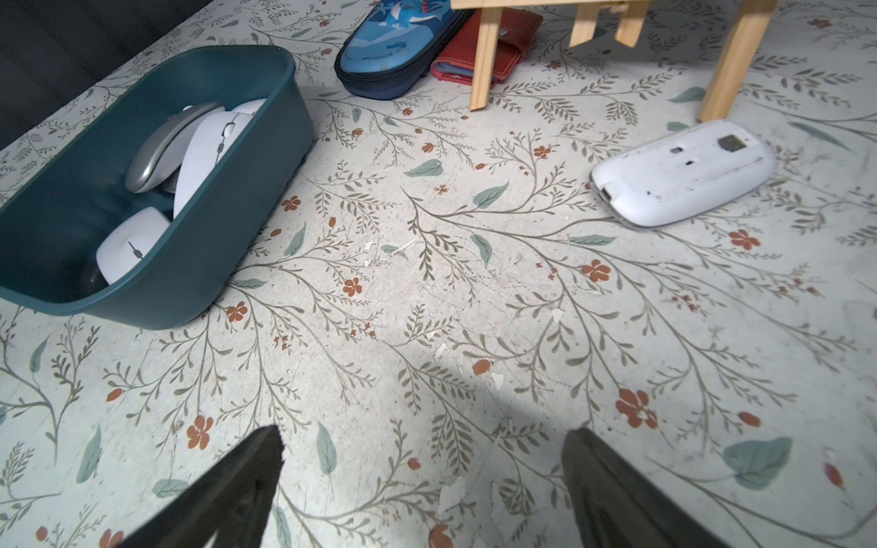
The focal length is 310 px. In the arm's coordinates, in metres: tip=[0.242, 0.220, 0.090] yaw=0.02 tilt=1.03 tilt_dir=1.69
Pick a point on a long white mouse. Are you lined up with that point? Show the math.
Long white mouse: at (674, 177)
Spot straight below the gripper: (450, 458)
Offset right in the picture: about 0.147 m
Offset up in the picture: about 0.139 m
Picture right, in the arm's axes = (cos(yaw), sin(yaw)) = (cos(0.02), sin(0.02)) = (1.000, 0.020)
Picture up, in the arm's axes = (-sin(yaw), cos(yaw)) = (-0.020, 1.000)
Move = offset right * picture right + offset up * picture up = 0.147 * (1.000, 0.020) + 0.139 * (-0.020, 1.000) = (0.144, 0.142) m
Target = tip + move = (0.242, 0.220) + (0.144, 0.142) = (0.386, 0.362) m
Length of the move = sqrt(0.144^2 + 0.142^2) = 0.202 m
Lined up (within 0.02 m)? 0.202 >= 0.02, so no
